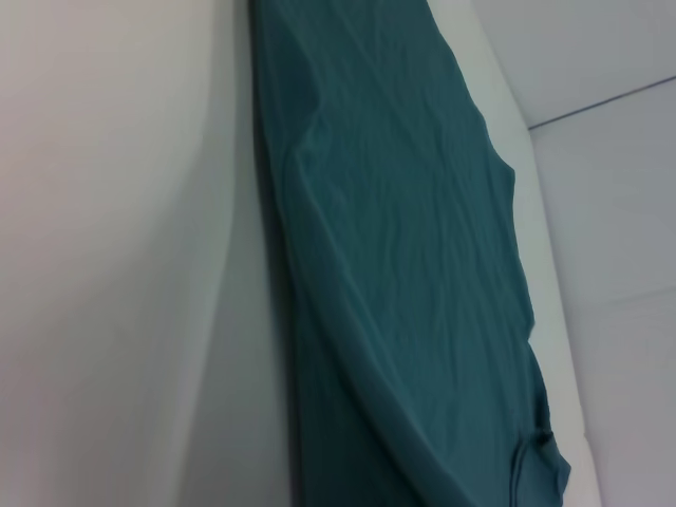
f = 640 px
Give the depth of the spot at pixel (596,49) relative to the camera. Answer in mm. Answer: 1047 mm.
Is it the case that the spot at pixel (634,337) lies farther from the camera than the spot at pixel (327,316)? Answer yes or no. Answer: Yes.
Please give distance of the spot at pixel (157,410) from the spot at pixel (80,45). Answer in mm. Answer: 121 mm.
